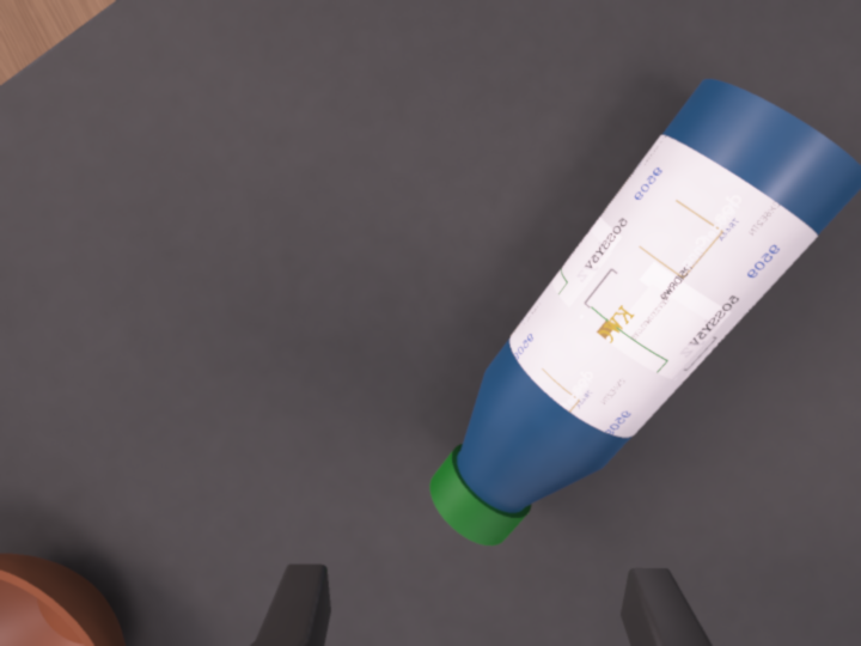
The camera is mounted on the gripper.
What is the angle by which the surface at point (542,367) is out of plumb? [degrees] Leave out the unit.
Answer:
55
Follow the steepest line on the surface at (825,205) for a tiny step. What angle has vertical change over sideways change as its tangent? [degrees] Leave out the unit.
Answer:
40
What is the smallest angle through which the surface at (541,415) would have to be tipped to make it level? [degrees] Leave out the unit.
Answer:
15
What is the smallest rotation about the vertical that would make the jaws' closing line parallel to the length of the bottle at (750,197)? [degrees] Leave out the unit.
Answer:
58
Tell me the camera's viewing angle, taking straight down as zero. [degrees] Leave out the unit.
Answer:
22
